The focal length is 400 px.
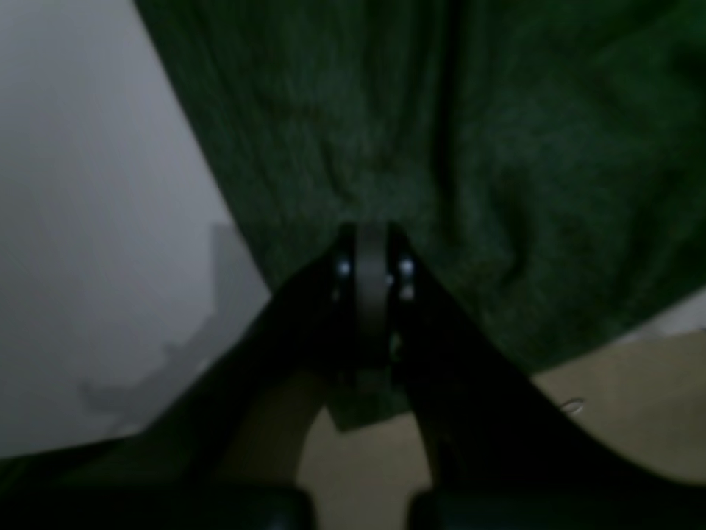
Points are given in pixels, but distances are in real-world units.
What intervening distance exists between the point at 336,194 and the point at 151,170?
64 millimetres

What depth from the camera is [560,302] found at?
15.5 cm

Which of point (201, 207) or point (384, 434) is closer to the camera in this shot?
point (201, 207)

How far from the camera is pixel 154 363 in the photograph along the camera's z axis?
16.9 cm

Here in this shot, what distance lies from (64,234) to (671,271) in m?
0.230

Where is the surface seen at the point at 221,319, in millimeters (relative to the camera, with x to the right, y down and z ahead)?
(-52, 21, 159)

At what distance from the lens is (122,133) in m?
0.137

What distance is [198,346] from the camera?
0.541 feet

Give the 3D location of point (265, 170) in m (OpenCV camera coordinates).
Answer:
(-0.031, -0.033, 0.143)

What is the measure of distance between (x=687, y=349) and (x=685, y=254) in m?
1.116

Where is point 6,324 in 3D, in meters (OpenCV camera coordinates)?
(-0.142, 0.025, 0.168)

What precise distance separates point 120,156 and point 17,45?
0.146 ft

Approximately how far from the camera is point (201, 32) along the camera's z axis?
0.417 ft

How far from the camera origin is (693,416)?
3.382ft

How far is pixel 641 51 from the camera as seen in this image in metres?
0.134

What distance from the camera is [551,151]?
5.63 inches

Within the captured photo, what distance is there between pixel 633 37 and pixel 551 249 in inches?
3.01

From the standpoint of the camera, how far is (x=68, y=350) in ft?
0.558

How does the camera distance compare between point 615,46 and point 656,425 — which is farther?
point 656,425

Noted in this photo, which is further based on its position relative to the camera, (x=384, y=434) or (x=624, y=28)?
(x=384, y=434)

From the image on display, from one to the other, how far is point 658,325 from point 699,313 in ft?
0.055
